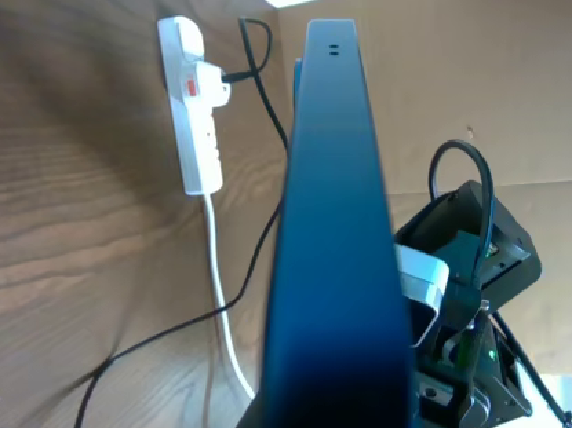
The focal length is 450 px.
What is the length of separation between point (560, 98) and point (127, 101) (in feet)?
2.506

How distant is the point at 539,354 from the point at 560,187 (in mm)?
362

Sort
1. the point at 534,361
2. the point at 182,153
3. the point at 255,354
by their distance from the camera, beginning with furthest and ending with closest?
the point at 534,361
the point at 255,354
the point at 182,153

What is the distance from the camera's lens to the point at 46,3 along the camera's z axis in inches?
14.66

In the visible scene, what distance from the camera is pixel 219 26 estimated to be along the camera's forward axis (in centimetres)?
67.3

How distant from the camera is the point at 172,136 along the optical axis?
1.750 ft

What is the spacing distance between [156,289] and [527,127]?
29.20 inches

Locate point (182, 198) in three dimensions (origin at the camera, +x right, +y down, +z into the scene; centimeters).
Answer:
(-12.2, -1.8, 54.3)

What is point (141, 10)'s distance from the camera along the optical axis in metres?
0.491

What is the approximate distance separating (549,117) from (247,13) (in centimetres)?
59.1

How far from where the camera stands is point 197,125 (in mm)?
538

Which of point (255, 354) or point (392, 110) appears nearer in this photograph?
point (255, 354)

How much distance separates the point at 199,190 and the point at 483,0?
66.2 centimetres

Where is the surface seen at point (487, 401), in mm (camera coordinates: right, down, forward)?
(123, 115, 263)

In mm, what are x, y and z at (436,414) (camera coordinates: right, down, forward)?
(75, 101, 218)

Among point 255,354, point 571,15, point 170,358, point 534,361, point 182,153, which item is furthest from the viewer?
point 534,361

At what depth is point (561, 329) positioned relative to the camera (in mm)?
889

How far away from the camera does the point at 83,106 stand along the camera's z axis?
1.322 ft

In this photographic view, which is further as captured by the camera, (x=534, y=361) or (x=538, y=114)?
(x=534, y=361)

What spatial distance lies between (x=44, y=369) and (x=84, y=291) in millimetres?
68

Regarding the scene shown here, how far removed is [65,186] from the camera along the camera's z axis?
14.88 inches

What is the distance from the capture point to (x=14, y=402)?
1.053 feet

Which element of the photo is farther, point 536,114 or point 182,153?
point 536,114
